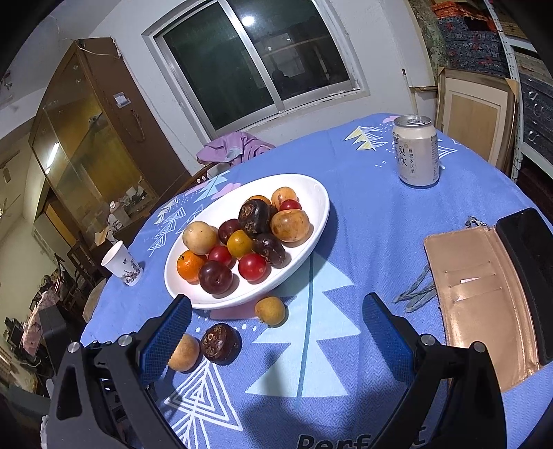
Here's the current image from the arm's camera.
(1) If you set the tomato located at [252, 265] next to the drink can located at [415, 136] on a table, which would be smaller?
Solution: The tomato
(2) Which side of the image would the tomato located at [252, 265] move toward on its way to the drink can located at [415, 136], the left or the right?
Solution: Right
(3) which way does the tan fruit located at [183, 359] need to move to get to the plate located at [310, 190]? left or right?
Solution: Right
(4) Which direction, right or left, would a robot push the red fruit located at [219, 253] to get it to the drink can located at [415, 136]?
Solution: Right
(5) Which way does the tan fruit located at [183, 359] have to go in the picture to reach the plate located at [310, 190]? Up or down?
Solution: Up
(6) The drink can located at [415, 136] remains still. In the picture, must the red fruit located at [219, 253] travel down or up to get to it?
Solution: Up
